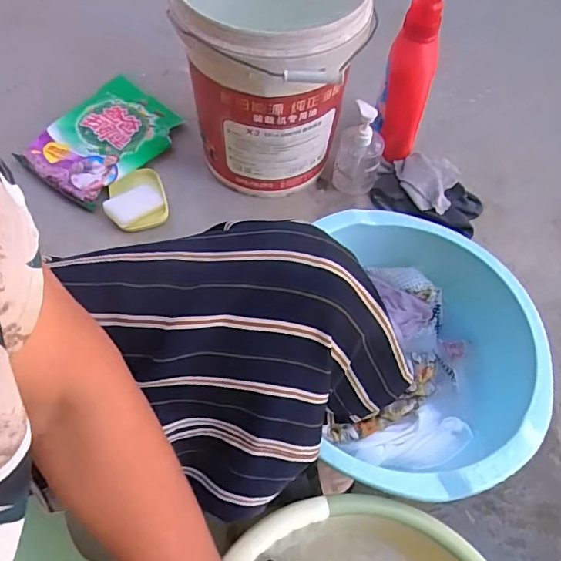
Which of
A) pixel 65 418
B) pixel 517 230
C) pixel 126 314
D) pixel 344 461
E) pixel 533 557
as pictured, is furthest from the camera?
pixel 517 230

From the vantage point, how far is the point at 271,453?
0.378 metres

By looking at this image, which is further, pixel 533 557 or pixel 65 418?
pixel 533 557

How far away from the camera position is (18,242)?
21.5 centimetres

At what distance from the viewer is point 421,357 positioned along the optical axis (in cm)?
72.9

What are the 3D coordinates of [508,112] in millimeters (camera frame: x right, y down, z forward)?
(494, -364, 1047)

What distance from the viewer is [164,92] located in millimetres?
1287

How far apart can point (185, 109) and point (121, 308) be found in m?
1.087

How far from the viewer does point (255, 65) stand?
67.7 centimetres

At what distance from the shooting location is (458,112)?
1024 millimetres

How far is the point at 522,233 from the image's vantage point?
37.63 inches

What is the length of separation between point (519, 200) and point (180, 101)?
87.0 centimetres

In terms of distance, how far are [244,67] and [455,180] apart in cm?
49.7

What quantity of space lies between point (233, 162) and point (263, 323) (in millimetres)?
625

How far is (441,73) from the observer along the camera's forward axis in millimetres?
996

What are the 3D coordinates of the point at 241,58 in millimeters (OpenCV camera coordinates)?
(-54, -308, 672)

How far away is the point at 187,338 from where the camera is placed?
0.336 m

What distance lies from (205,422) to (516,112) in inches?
39.37

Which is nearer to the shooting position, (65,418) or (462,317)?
(65,418)

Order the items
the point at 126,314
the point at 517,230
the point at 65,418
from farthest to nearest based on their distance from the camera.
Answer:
the point at 517,230 → the point at 126,314 → the point at 65,418

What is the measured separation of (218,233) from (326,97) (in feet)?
1.637

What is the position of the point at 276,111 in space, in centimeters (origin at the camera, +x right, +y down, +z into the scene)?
(-0.7, -26.7, 76.5)

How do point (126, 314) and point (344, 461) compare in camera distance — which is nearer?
point (126, 314)
